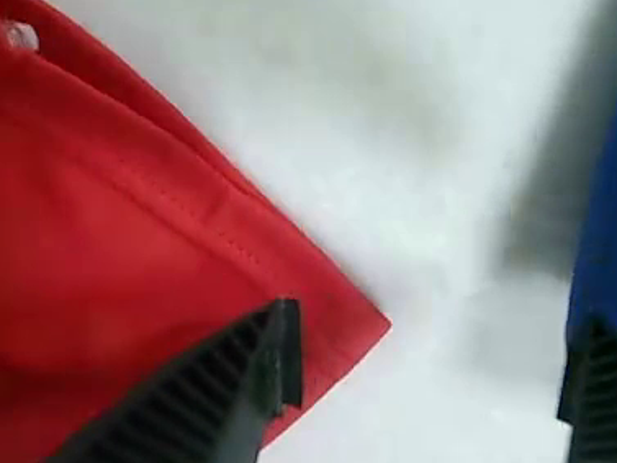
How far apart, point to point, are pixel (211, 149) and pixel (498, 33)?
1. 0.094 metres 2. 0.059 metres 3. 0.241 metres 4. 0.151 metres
2
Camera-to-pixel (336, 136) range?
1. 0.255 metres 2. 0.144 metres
2
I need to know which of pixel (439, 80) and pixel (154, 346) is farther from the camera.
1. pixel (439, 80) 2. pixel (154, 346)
2
